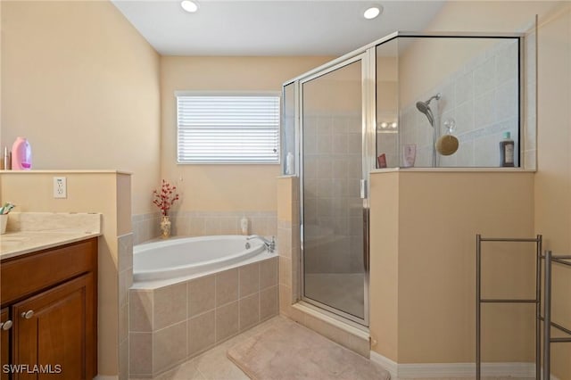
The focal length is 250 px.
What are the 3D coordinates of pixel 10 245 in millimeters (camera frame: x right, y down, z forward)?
(-1155, 234, 1068)

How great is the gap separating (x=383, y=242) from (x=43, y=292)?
1.72 meters

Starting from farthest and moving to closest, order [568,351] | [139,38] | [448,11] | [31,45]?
[139,38], [448,11], [31,45], [568,351]

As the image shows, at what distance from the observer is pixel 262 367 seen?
1.52 m

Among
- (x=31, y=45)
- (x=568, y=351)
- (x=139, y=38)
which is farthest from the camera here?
(x=139, y=38)

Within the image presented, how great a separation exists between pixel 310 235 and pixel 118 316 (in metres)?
1.40

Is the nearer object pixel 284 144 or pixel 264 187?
pixel 284 144

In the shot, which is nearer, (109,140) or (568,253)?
(568,253)

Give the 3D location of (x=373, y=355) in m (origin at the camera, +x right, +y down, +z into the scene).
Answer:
(0.55, 1.04, 1.59)

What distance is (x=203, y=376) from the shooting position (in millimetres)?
1478

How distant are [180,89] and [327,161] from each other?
2.02 m

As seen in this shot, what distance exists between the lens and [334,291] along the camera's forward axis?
208cm

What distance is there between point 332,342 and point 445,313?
2.47 ft

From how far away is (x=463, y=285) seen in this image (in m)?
1.49

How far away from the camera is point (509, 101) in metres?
1.57

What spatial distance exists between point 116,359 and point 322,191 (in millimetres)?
1748

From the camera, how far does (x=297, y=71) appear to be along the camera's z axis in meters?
3.03

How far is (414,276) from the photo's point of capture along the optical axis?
4.89 feet

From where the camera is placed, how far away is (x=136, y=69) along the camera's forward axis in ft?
8.36

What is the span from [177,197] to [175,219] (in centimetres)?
26

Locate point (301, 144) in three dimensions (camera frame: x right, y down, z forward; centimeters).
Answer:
(13, -40, 220)

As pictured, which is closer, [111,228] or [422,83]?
[111,228]

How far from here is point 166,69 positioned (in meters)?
2.99
